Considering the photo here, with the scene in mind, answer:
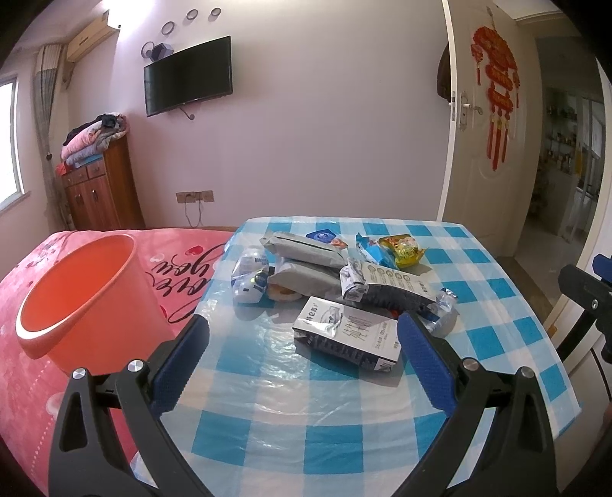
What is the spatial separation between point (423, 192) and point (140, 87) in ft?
7.549

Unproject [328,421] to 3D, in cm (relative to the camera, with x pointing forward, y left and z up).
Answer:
(18.9, -2.7, -17.3)

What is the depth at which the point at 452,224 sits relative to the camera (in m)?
0.548

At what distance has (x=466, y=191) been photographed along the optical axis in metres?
1.027

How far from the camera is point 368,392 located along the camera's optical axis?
0.703ft

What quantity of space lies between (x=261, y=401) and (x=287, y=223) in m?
0.416

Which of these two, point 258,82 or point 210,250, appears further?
point 258,82

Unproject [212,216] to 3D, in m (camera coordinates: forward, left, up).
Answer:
(1.726, 0.700, 0.256)

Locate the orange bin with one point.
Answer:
[82, 290]

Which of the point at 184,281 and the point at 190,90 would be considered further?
the point at 190,90

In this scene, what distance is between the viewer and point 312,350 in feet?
0.883

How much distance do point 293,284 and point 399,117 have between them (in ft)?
4.503

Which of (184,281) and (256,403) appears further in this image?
(184,281)

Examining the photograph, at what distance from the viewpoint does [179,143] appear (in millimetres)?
1426

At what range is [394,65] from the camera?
1.008 m

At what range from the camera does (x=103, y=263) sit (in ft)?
0.872

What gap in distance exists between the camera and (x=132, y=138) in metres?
1.408

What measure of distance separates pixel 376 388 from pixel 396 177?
1.445 m
